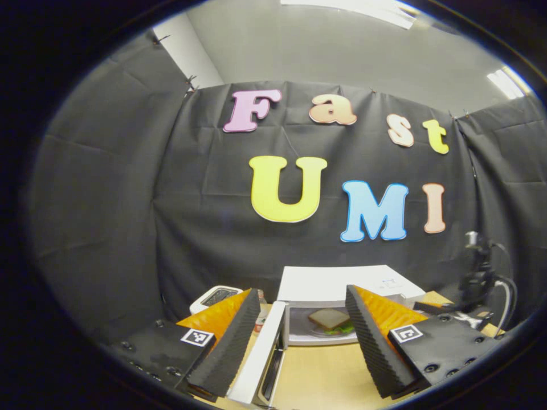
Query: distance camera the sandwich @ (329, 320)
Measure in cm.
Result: 51.9 centimeters
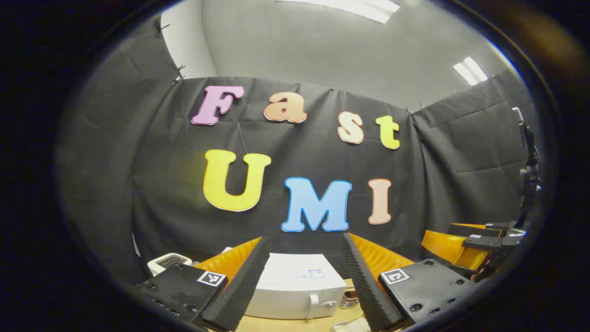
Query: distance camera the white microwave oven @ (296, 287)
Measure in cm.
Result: 34.3 centimeters
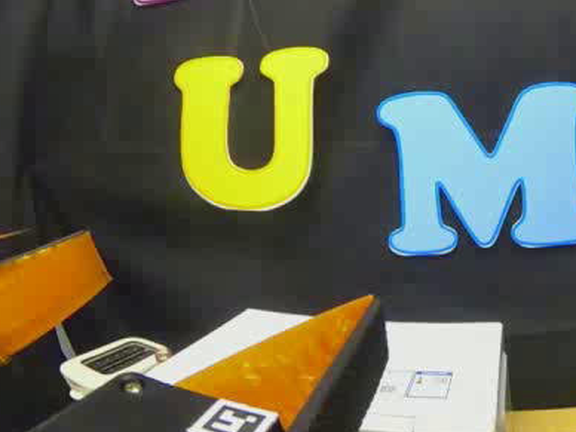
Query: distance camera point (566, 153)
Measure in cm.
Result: 61.1 centimeters
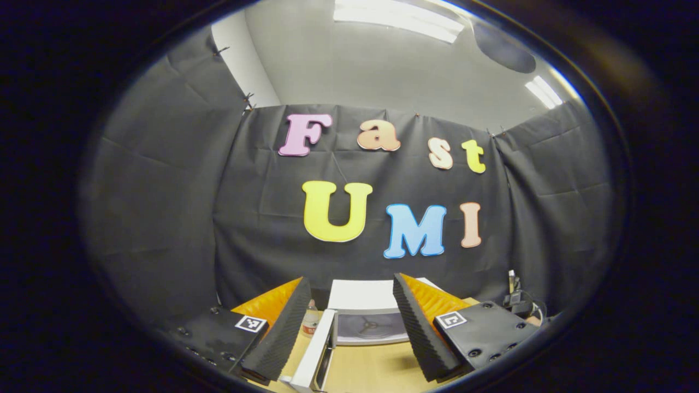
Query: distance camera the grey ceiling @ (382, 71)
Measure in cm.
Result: 152.2 centimeters
